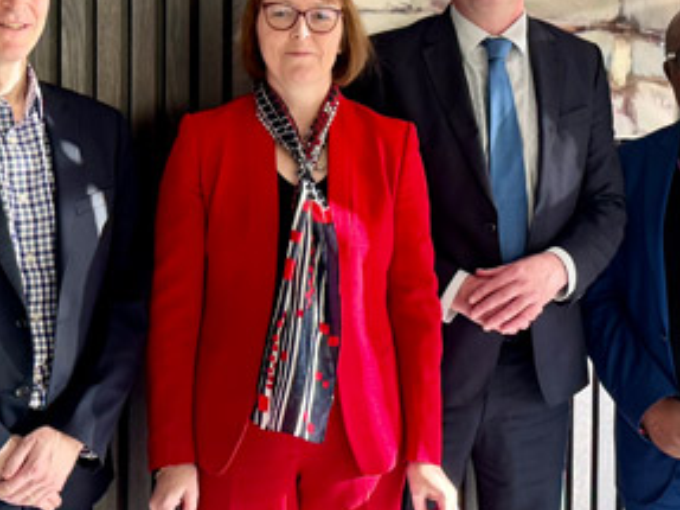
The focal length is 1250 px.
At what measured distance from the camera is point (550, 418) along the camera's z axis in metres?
3.37

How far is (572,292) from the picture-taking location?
326cm

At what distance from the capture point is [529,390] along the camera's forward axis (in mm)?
3346

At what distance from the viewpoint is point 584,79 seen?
11.3 feet

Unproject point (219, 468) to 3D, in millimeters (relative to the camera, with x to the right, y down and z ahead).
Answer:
(-286, 503, 2962)

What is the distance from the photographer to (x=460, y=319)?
329cm

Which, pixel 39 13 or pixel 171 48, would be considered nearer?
pixel 39 13

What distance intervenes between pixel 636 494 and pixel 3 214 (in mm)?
1877

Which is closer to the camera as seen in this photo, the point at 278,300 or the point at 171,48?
the point at 278,300

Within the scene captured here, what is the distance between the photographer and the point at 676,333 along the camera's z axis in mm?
3396

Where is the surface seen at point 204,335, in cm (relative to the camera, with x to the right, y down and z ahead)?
(-33, 20, 304)

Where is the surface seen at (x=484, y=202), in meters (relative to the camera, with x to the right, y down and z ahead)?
(0.38, -0.14, 3.26)

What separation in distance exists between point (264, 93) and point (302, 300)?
1.80 feet

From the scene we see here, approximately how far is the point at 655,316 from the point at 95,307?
149cm

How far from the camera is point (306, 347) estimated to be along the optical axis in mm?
2942

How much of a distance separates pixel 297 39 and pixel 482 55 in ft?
2.00

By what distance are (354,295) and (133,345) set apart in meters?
0.56

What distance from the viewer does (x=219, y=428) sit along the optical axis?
297 cm

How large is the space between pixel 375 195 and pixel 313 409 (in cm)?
55

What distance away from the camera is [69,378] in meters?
3.03
